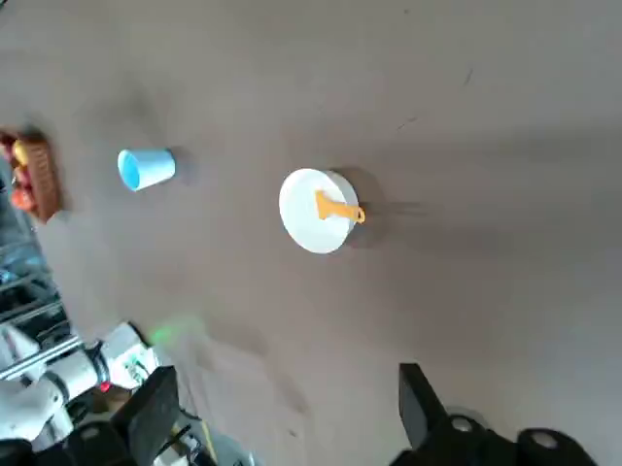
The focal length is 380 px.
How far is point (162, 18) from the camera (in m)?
0.638
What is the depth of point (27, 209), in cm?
122.2
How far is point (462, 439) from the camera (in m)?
0.090
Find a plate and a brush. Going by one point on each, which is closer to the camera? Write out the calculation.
Plate: pixel (313, 212), depth ≈ 54.2 cm
Brush: pixel (339, 208), depth ≈ 48.9 cm
Compare the depths: 48.9 < 54.2
Answer: brush
